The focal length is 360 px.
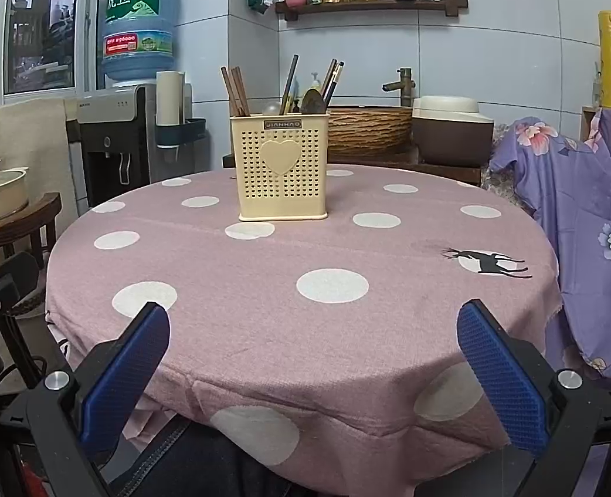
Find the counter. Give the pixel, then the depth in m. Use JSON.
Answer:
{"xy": [254, 292], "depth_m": 0.355}

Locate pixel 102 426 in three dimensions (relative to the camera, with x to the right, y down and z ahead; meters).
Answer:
(-0.049, 0.046, 0.071)

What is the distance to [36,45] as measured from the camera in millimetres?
872

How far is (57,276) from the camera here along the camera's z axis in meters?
0.367

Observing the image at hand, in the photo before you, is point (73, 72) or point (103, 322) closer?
point (103, 322)

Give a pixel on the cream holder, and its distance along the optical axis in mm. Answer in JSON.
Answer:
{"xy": [283, 169], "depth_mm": 516}

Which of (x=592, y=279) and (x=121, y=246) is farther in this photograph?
(x=592, y=279)

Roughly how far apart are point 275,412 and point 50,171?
1.192 meters

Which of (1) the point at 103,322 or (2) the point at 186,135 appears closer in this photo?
(1) the point at 103,322

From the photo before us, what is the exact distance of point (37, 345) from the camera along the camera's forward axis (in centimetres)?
88.2

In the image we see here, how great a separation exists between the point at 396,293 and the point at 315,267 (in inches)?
3.95

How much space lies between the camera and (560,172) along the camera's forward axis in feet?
2.482

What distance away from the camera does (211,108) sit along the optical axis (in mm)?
1165

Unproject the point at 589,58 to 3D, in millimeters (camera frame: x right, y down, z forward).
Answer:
(1143, -709, 949)

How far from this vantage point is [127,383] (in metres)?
0.087

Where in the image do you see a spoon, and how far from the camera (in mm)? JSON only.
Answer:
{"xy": [312, 100], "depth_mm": 491}

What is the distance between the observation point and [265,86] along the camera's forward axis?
1.344 meters

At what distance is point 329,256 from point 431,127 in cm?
63.4

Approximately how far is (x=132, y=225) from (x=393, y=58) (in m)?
1.191

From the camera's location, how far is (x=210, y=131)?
3.933ft
